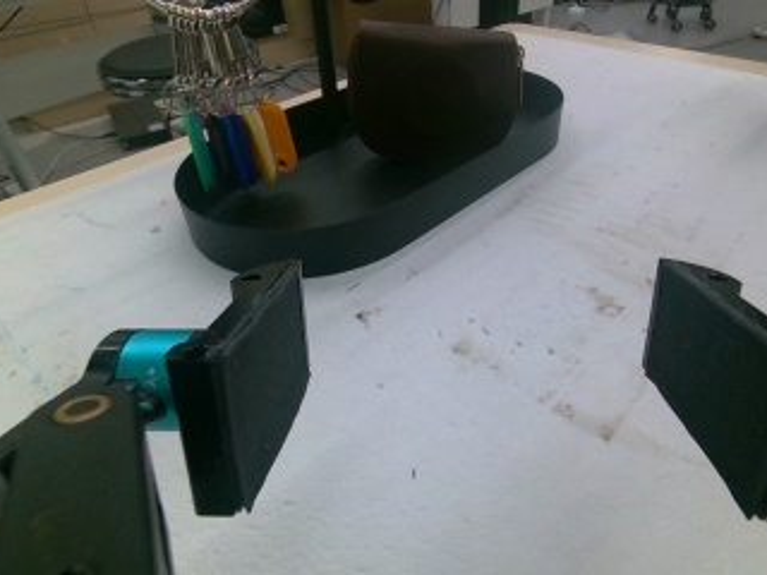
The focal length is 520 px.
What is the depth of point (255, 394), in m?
0.081
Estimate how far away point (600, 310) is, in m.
0.247
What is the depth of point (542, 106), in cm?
41.5
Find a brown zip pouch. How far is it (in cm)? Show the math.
Pixel: (432, 89)
Opposite edges: (348, 92), (521, 92)
Span in pixels = 521 − 348 = 173 px
Real span ≈ 11.0 cm
Distance from the camera = focal length × real span ÷ span in pixels = 520 × 11.0 ÷ 173 = 33.1 cm
